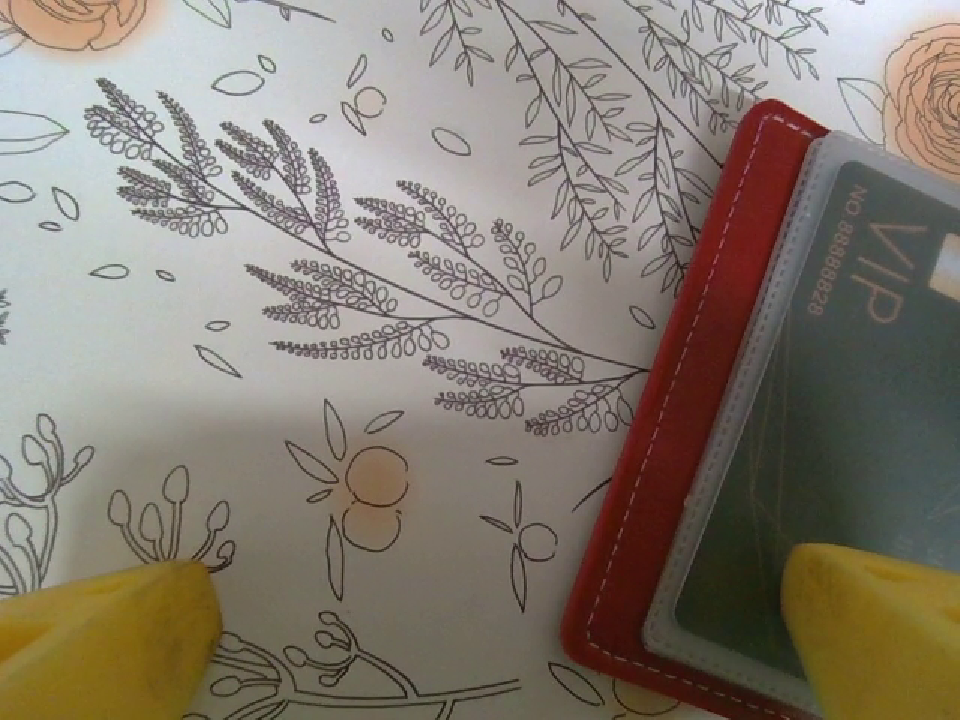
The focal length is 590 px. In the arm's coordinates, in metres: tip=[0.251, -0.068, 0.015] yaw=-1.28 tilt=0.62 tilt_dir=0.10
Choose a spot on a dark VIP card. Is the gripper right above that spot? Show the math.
Dark VIP card: at (848, 449)
Spot straight below the gripper: (492, 568)
Offset right in the picture ≈ 0.060 m
Offset up in the picture ≈ 0.019 m
Picture right, in the arm's axes = (cos(yaw), sin(yaw)) = (cos(-1.28), sin(-1.28)) = (0.287, -0.958)
Picture up, in the arm's axes = (-sin(yaw), cos(yaw)) = (0.958, 0.287)
Move = offset right · picture right + offset up · picture up = 0.060 · (0.287, -0.958) + 0.019 · (0.958, 0.287) = (0.035, -0.052) m
Target = tip + move = (0.251, -0.068) + (0.035, -0.052) = (0.286, -0.120) m
Length of the move = √(0.035² + (-0.052)²) = 0.063 m
Lined up (within 0.02 m)? 0.063 ≥ 0.02, so no
